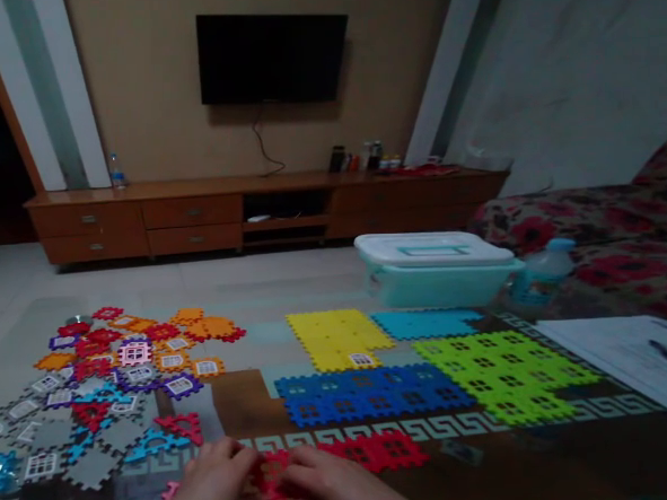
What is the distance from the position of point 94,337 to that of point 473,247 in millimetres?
750

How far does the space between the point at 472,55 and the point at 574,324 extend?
2.255 meters

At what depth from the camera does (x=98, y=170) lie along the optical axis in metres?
1.748

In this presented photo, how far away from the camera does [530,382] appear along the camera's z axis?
0.573 meters

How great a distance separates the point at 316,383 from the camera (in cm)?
49.2

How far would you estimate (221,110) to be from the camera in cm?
198.7

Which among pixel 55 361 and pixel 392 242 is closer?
pixel 55 361

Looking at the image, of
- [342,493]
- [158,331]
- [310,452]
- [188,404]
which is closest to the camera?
[342,493]

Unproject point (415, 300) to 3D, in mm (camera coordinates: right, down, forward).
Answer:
(150, 131, 751)

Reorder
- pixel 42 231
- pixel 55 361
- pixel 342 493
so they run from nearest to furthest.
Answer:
pixel 342 493 < pixel 55 361 < pixel 42 231

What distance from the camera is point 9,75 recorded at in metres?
1.415

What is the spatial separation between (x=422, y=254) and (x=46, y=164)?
1.902 m

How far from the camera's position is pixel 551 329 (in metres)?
0.761

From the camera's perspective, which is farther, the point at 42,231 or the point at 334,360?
the point at 42,231

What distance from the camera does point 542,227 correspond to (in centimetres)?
139.8

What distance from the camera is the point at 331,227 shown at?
7.192ft

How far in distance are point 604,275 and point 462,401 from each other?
2.911 ft

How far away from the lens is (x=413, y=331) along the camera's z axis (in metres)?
0.678

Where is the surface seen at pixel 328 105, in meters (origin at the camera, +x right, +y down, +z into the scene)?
(-0.063, -1.046, 2.310)

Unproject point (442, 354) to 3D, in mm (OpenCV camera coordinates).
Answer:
(169, 220, 617)

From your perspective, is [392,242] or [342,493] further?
[392,242]

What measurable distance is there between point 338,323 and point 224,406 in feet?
1.378

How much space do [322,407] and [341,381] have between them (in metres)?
0.066
